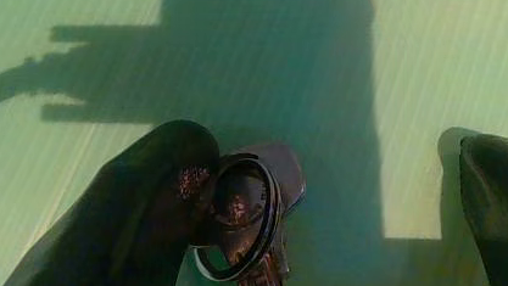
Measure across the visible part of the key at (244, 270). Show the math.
True span ≈ 1.7 cm
Edge pixels: (201, 270), (289, 270)
Apparent span = 289 − 201 = 88 px
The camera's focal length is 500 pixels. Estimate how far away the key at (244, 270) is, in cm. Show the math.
Distance = focal length × true span / apparent span = 500 × 1.7 / 88 = 9.7 cm
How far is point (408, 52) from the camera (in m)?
0.111
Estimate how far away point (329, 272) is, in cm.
10.2
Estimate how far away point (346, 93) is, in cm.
10.7
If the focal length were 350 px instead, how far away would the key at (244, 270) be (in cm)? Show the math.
Distance = focal length × true span / apparent span = 350 × 1.7 / 88 = 6.8 cm
